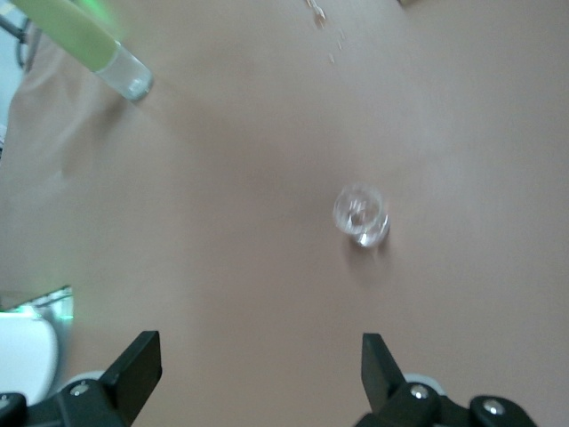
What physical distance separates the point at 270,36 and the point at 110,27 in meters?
0.48

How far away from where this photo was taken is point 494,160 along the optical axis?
35.4 cm

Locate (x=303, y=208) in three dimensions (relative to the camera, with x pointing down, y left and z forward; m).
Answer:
(-0.008, -0.021, 0.428)

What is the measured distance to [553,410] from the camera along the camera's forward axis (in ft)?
0.90

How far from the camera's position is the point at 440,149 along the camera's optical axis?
38.2 cm

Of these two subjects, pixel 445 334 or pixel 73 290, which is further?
pixel 73 290

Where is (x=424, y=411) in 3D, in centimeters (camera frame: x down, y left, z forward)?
(5.5, -3.9, 9.6)

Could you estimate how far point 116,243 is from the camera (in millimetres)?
549

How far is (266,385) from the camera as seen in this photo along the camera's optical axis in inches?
14.69

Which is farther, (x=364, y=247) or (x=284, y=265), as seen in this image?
(x=284, y=265)

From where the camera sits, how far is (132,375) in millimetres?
121

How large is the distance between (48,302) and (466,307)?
620mm

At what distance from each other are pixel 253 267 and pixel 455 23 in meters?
0.40

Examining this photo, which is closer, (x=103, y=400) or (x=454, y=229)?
(x=103, y=400)

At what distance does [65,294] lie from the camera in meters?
0.56

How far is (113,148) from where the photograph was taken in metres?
0.64

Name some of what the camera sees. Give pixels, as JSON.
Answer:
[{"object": "glass", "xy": [362, 214]}]

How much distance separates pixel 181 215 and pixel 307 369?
281 millimetres
